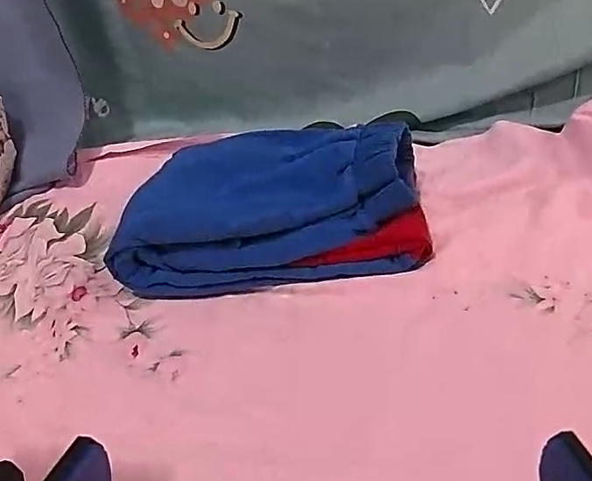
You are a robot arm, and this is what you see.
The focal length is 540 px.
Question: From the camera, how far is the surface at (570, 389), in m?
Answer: about 0.247 m

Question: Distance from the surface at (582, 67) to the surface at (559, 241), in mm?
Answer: about 232 mm

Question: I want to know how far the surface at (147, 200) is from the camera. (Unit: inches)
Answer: about 14.9 in

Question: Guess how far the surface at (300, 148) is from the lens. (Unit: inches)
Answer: about 16.6 in

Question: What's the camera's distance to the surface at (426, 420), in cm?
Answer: about 24.9 cm

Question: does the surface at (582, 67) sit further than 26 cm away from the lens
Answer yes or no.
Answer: yes

